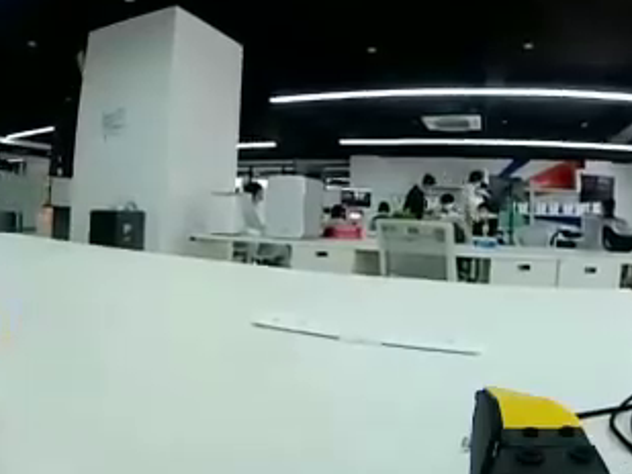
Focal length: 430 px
(1) Order the point at [491, 280] and the point at [136, 219] by distance to the camera: which is closest?
Solution: Of the point at [491, 280] and the point at [136, 219], nearest the camera position is the point at [491, 280].
(2) Would you say the point at [375, 82] sits under 3 m away from the camera?
Solution: no
(3) Work out how far the point at [97, 99] is from the camera's viewpoint.
Solution: The point at [97, 99] lies at roughly 3.31 m from the camera.
(4) How far would I have to move to get from the point at [585, 195] to the point at [491, 280] in a straight line?
Solution: Measured in 3D, the distance from the point at [585, 195] to the point at [491, 280] is 3.50 m.
(5) what is distance of the point at [127, 458] to the camera
Solution: From where the picture was taken, the point at [127, 458] is about 0.21 m away.
